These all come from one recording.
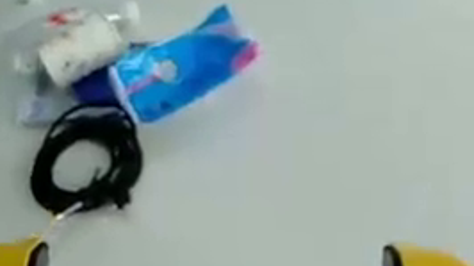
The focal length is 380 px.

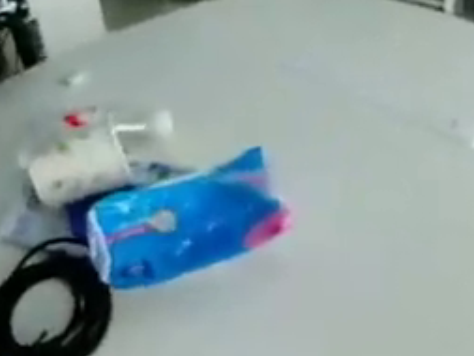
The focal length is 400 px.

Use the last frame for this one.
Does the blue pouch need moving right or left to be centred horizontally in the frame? right
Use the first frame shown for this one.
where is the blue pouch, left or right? left
